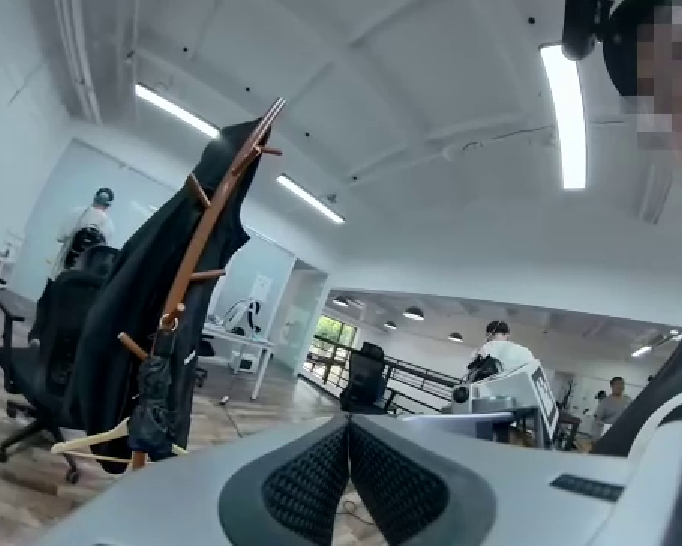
**Question:** Camera distance of the surface at x=423, y=267?
**Answer:** Its depth is about 3.84 meters.

**Question:** Estimate how far from the lens the surface at x=219, y=365 is.
**Answer:** Roughly 3.33 meters.

**Question:** Report the depth difference of the surface at x=272, y=287 with respect to the surface at x=358, y=375.
**Answer:** Roughly 1.71 meters.

